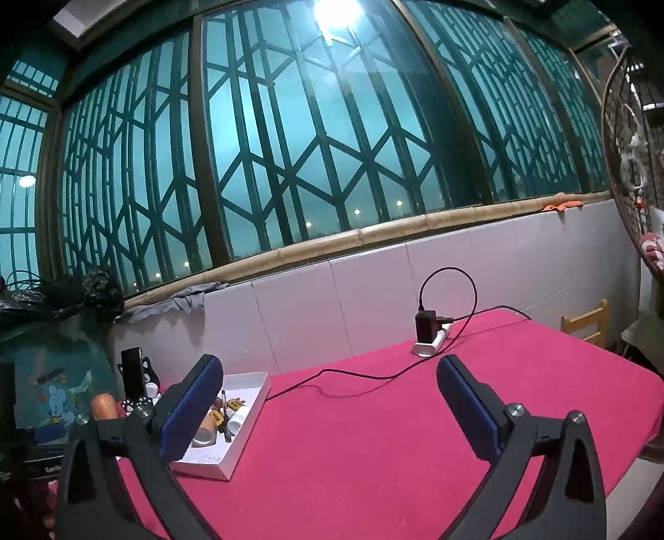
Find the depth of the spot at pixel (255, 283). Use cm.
~60.7 centimetres.

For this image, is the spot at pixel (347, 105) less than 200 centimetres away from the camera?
Yes.

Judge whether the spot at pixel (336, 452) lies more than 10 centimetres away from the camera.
Yes.

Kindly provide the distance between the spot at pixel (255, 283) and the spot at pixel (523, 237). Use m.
~0.815 metres.

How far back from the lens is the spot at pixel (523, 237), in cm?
~64.2 centimetres.

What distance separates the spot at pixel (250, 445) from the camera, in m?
~0.370 metres.

